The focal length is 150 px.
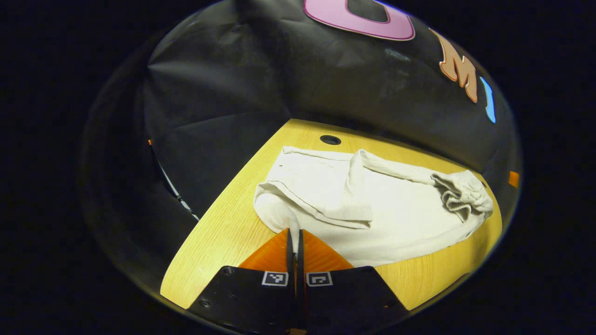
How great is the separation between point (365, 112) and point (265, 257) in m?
0.427

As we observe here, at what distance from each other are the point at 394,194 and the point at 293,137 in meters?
0.244

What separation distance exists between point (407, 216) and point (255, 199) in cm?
20.7

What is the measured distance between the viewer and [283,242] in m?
0.110

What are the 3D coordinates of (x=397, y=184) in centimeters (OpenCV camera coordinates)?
(16.8, 2.8, 20.9)

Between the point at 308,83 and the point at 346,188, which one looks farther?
the point at 308,83

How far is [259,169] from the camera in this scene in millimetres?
229

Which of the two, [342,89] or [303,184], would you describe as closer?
[303,184]

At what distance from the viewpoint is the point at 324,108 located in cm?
38.1

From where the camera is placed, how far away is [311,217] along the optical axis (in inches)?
6.27

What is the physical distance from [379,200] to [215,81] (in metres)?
0.419

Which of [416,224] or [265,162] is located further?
[265,162]

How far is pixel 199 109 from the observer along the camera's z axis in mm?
268

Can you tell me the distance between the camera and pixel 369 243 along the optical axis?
0.420ft

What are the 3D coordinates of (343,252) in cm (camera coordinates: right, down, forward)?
(4.5, 9.3, 12.1)

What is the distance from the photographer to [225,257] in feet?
0.371

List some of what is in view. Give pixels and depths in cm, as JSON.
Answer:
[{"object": "off-white soft cotton trousers", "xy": [396, 209], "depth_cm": 16.8}]

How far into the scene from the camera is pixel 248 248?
0.127m
